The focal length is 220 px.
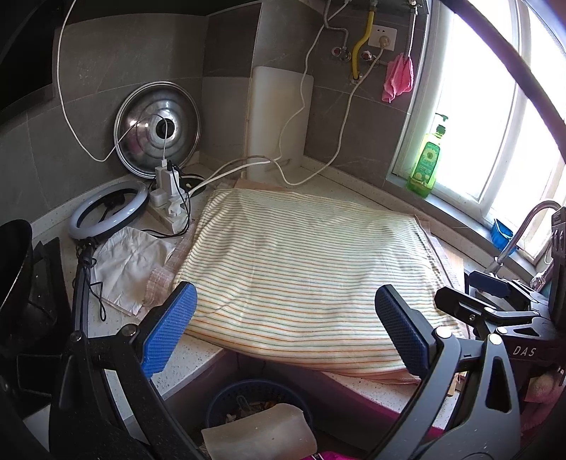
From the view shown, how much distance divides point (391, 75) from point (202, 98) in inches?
23.48

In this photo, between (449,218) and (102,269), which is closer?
(102,269)

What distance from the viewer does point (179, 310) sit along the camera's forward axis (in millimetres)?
91

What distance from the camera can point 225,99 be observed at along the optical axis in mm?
563

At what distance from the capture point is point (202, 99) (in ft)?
2.046

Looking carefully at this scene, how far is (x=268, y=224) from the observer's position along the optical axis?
498mm

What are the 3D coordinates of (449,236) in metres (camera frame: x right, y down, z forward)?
(0.553, 0.043, 0.569)

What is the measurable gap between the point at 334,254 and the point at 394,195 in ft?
1.234

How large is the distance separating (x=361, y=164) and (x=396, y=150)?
13.2 centimetres

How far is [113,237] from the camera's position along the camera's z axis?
1.262 feet

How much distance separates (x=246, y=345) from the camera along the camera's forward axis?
27.1 cm

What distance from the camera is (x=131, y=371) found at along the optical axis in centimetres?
4.7

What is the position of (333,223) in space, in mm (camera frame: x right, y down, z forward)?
(128, -1, 548)

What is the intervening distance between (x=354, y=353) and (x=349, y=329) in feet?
0.150

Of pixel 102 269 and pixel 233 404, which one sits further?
pixel 233 404

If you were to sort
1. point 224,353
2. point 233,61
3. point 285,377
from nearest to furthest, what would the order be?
point 224,353 < point 285,377 < point 233,61

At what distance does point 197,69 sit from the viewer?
0.548 metres

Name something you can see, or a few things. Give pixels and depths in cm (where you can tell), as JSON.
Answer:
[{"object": "blue basket", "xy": [254, 400], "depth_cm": 48.2}, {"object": "striped cloth", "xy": [308, 269], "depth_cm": 41.4}, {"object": "crumpled white sheet", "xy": [131, 262], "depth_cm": 35.8}, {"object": "ring light", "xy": [106, 208]}]
